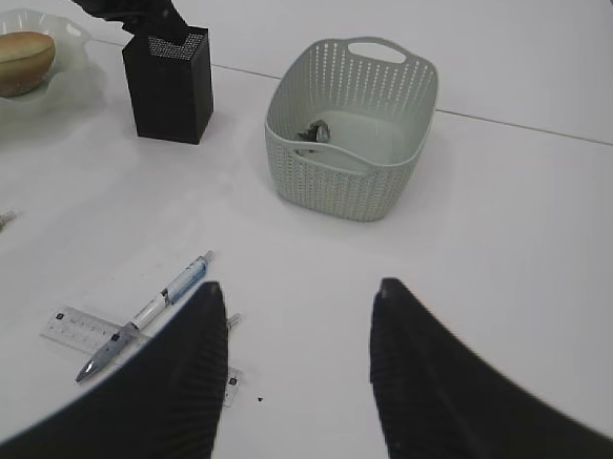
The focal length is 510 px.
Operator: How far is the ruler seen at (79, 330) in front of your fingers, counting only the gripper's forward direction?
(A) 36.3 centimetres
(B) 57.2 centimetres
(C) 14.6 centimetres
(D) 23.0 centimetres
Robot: D
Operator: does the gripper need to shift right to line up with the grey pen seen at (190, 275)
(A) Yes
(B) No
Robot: B
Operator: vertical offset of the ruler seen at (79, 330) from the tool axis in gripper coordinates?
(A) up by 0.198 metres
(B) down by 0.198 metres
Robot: B
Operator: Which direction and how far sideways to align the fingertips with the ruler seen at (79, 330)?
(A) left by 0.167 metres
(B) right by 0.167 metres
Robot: A
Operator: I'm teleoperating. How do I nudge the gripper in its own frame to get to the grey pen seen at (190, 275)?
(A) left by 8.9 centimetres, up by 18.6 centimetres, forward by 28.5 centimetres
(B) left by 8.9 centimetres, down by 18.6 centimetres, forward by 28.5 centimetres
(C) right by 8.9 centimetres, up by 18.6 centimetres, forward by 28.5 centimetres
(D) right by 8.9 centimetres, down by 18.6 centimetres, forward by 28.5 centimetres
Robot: B
